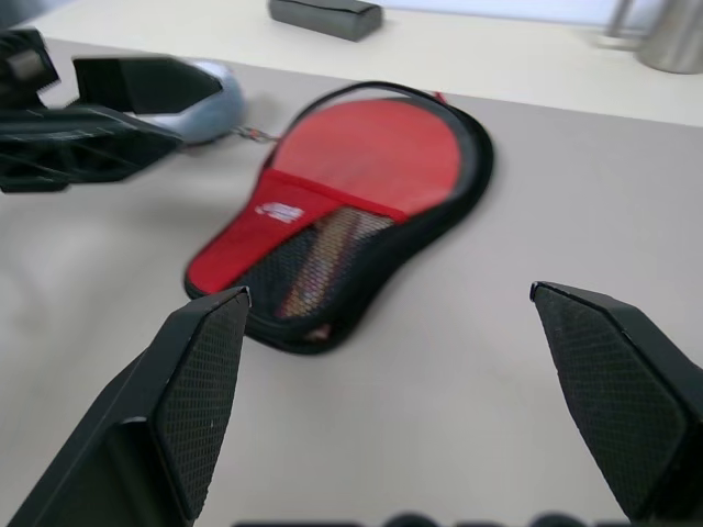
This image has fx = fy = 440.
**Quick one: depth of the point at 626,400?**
The camera is 7.0 centimeters from the point at 626,400.

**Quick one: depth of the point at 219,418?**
The camera is 8.1 centimeters from the point at 219,418.

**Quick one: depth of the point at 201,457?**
The camera is 7.2 centimeters from the point at 201,457.

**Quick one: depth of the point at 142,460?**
The camera is 6.0 centimeters from the point at 142,460.

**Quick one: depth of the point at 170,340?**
The camera is 7.1 centimeters from the point at 170,340.

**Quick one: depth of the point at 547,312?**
The camera is 10.0 centimeters from the point at 547,312.

